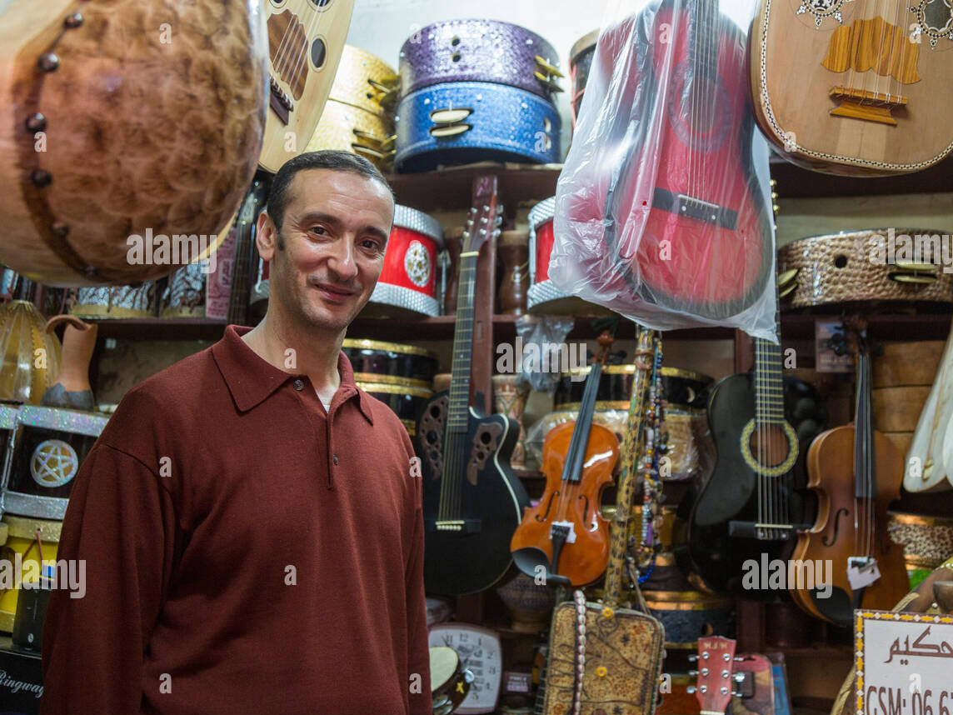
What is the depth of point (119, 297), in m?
3.21
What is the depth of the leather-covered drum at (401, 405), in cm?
296.5
